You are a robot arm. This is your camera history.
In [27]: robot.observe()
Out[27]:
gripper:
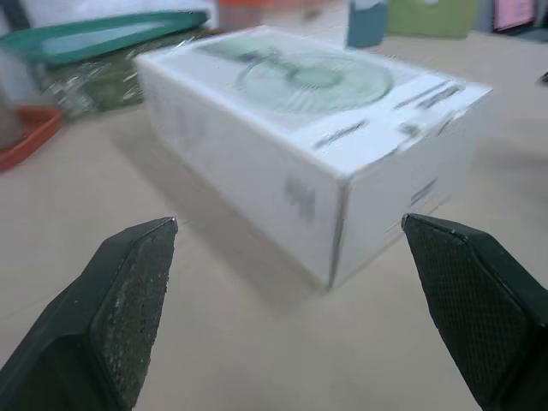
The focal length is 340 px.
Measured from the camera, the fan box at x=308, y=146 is 17cm away.
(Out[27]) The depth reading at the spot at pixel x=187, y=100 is 25cm.
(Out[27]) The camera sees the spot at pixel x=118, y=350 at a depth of 6cm.
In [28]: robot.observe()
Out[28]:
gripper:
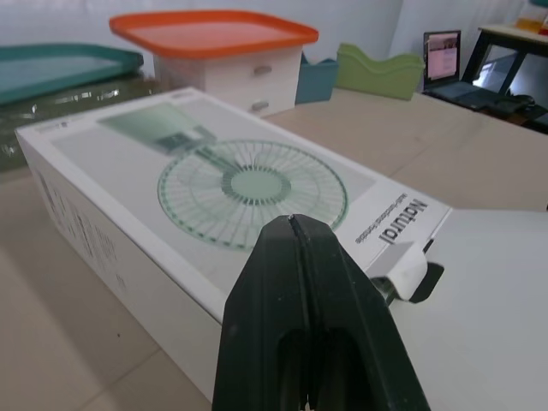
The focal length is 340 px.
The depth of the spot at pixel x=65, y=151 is 21cm.
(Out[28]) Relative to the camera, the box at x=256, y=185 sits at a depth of 20cm.
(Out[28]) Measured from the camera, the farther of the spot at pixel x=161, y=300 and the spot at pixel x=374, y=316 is the spot at pixel x=161, y=300.
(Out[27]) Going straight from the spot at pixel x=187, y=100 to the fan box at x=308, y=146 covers 13cm.
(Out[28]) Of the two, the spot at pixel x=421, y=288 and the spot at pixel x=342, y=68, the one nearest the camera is the spot at pixel x=421, y=288.
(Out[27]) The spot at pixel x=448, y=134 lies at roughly 20cm from the camera.
